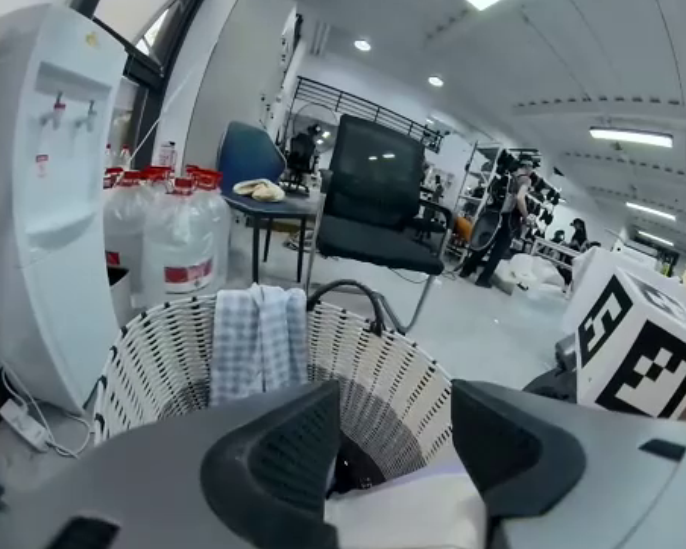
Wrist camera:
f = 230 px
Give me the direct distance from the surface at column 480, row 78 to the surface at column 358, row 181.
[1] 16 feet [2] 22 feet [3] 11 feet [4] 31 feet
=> [3] 11 feet
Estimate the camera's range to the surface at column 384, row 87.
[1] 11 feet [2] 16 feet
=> [2] 16 feet
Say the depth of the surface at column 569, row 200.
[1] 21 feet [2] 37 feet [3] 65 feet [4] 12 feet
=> [4] 12 feet
